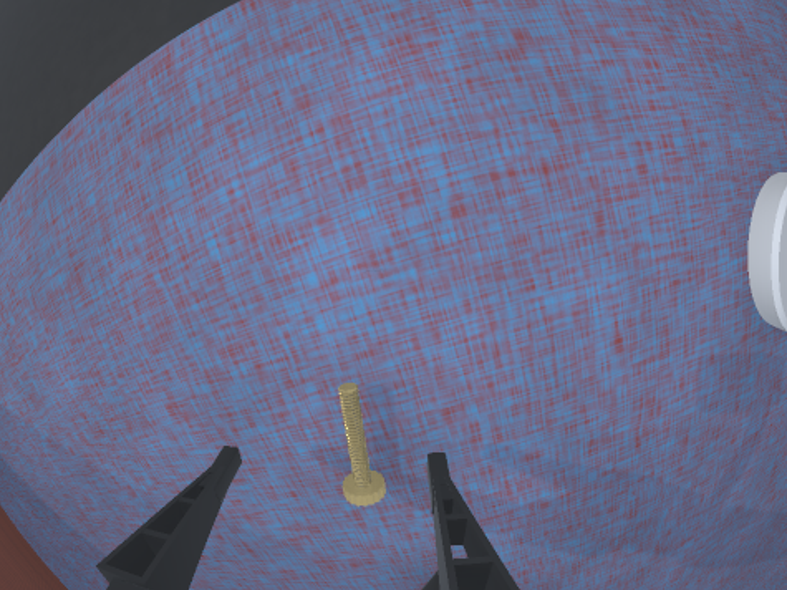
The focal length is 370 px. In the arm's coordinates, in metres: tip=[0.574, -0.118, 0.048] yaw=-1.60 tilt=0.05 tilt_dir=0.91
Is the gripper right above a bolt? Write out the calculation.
Bolt: pixel (363, 483)
Going straight down, the gripper lands at: (340, 428)
Gap right in the image ≈ 0.012 m
Gap up in the image ≈ -0.021 m
Image right, in the arm's axes = (cos(yaw), sin(yaw)) = (cos(-1.60), sin(-1.60)) = (-0.029, -1.000)
Image up, in the arm's axes = (-sin(yaw), cos(yaw)) = (1.000, -0.029)
Move = gap right · image right + gap up · image up = 0.012 · (-0.029, -1.000) + (-0.021) · (1.000, -0.029) = (-0.021, -0.011) m
Target = tip + move = (0.574, -0.118) + (-0.021, -0.011) = (0.553, -0.129) m
Length of the move = √((-0.021)² + (-0.011)²) = 0.024 m
Lined up (within 0.02 m)? 0.024 ≥ 0.02, so no
